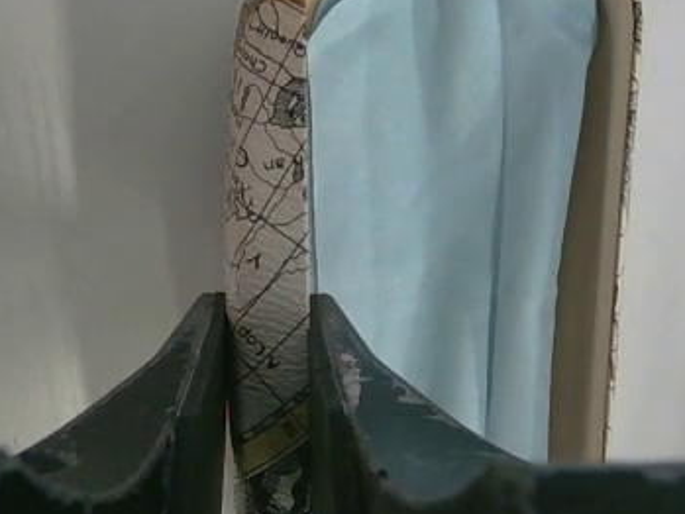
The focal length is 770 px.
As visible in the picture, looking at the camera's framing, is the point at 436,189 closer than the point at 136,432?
No

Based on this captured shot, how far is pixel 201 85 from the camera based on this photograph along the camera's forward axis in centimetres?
15.7

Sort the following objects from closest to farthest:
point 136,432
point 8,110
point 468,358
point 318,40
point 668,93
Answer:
1. point 136,432
2. point 8,110
3. point 318,40
4. point 468,358
5. point 668,93

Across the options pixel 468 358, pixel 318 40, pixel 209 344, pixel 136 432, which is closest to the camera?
pixel 136 432

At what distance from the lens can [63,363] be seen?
15.3 cm

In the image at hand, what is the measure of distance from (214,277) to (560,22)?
0.09 meters

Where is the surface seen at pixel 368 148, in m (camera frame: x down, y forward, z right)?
(-0.024, 0.167, 0.005)

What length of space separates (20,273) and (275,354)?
0.188 feet

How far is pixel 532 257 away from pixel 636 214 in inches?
3.84

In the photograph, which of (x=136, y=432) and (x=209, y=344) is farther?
(x=209, y=344)

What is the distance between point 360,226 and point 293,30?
0.07 m

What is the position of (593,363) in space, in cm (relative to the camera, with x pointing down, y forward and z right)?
(2.3, 17.0, 5.3)

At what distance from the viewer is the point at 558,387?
177 mm

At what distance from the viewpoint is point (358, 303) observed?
0.18 meters

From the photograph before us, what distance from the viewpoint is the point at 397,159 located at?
0.552ft

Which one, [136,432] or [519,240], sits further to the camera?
[519,240]

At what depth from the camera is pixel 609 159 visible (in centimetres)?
15.6

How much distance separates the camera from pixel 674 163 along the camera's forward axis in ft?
0.84

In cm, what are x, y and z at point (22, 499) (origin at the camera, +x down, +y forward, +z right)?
(1.1, 3.4, -1.5)

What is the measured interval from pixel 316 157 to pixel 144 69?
41 millimetres

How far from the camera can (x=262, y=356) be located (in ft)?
0.40

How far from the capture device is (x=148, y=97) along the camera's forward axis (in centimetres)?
15.1

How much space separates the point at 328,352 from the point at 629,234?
0.17 meters
